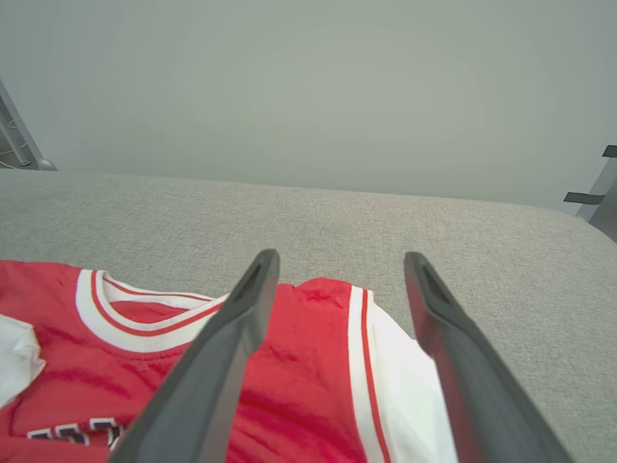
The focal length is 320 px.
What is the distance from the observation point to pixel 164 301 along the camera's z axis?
9.73 inches

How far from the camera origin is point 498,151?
0.515 m

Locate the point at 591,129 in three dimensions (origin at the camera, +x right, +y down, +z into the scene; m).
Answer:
(0.448, -0.162, 0.460)

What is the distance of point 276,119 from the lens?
1.883 feet

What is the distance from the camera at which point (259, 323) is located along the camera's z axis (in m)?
0.088

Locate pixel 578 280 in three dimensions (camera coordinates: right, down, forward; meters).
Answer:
(0.254, 0.047, 0.277)

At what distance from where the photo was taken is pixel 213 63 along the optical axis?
21.25 inches

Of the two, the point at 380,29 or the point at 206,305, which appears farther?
the point at 380,29

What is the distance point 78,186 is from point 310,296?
378mm

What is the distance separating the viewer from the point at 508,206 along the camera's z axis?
0.397 m

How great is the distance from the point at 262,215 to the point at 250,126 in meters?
0.299

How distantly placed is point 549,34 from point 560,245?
12.04 inches

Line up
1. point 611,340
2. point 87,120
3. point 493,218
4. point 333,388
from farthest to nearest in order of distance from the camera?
1. point 87,120
2. point 493,218
3. point 611,340
4. point 333,388

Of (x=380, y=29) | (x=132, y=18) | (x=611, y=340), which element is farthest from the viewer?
(x=132, y=18)

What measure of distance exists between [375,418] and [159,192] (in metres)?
0.363

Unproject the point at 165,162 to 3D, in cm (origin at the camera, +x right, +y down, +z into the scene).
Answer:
(-30.3, -14.7, 69.2)

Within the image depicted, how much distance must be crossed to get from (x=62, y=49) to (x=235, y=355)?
76.4cm

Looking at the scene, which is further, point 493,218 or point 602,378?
point 493,218

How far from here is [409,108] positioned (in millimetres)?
508

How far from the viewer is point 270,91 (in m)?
0.546

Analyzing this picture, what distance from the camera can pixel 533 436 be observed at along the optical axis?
0.170 feet

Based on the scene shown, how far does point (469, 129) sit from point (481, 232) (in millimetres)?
254

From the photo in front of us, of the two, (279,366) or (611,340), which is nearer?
(279,366)
